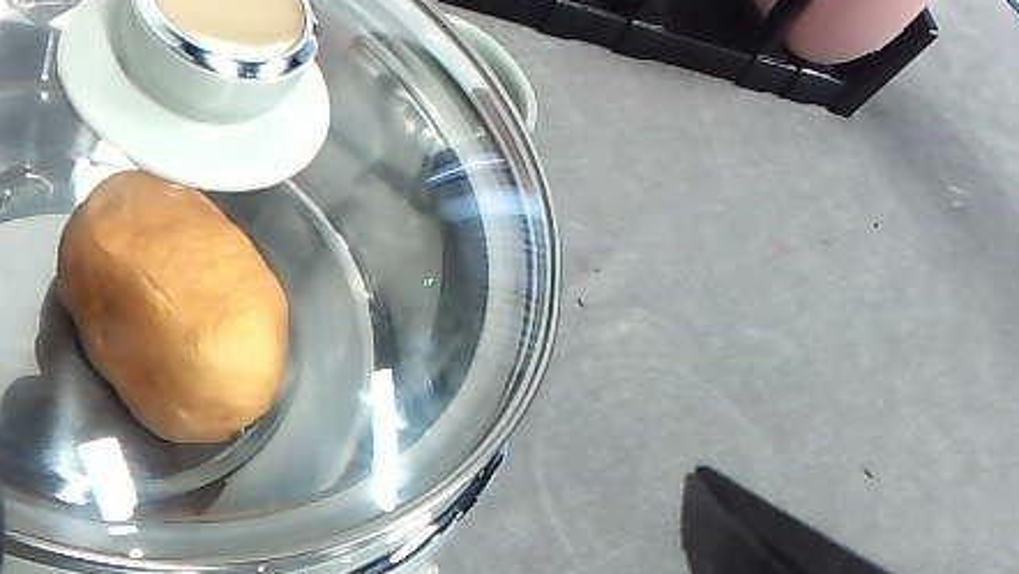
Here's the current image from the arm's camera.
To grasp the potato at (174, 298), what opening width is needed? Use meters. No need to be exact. Just about 0.09 meters.
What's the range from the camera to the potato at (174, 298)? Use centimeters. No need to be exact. It's roughly 31 centimeters from the lens.
